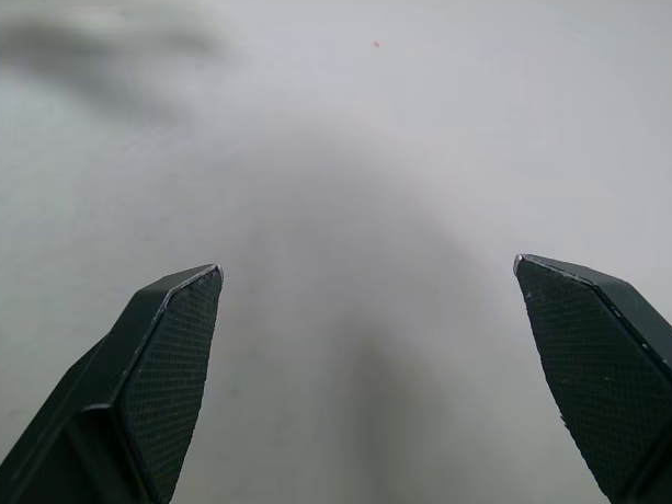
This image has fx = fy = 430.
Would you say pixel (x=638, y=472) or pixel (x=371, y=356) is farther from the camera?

Pixel (x=371, y=356)

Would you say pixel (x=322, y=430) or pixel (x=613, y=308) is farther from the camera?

Pixel (x=322, y=430)

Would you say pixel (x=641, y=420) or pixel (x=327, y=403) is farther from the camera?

Pixel (x=327, y=403)

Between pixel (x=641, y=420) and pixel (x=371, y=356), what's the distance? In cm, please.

9.2 centimetres

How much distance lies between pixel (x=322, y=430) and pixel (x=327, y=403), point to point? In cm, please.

0.9 centimetres

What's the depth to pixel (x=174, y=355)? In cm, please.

7.3 centimetres

